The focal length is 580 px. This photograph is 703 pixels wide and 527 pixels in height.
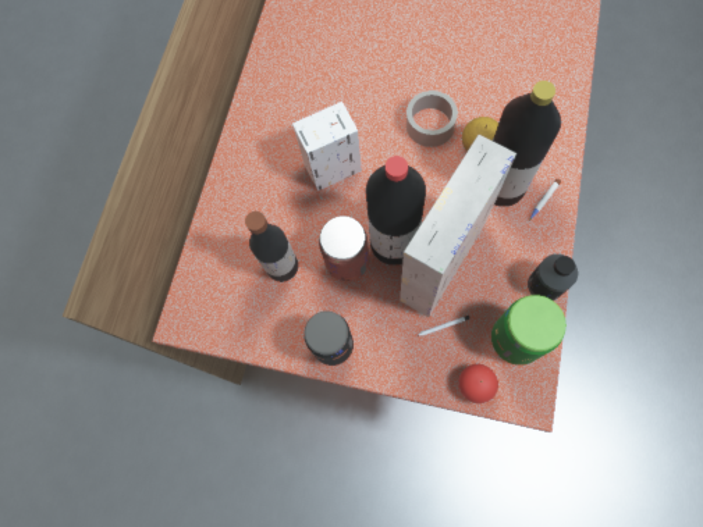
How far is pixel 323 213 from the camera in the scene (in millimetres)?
1090

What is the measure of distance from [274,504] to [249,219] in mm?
1126

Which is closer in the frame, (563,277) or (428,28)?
(563,277)

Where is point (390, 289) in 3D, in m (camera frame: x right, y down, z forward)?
(0.069, 0.047, 1.040)

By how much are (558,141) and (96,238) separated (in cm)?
83.5

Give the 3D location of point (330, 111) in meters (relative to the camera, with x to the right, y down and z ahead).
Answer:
(-0.035, -0.257, 0.976)

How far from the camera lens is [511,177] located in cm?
95.5

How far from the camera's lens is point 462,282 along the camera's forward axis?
1.036m

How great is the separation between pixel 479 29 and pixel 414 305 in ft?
1.992

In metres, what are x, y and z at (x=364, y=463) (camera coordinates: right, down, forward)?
(0.036, 0.576, 1.701)

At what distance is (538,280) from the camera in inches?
37.82

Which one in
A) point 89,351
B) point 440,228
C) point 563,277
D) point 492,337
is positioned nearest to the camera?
point 440,228

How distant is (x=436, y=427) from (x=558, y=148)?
94.3 centimetres

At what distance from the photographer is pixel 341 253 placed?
931mm

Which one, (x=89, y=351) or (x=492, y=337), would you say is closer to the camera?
(x=492, y=337)

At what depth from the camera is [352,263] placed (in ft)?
3.120

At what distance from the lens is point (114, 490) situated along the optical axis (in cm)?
172.1

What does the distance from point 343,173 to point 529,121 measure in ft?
1.227

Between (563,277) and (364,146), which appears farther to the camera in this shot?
(364,146)

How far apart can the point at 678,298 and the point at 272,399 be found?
4.174 feet

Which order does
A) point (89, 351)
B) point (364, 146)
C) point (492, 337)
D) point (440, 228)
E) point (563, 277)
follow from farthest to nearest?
point (89, 351) → point (364, 146) → point (492, 337) → point (563, 277) → point (440, 228)

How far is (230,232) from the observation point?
3.576ft

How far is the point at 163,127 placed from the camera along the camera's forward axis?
0.974 m
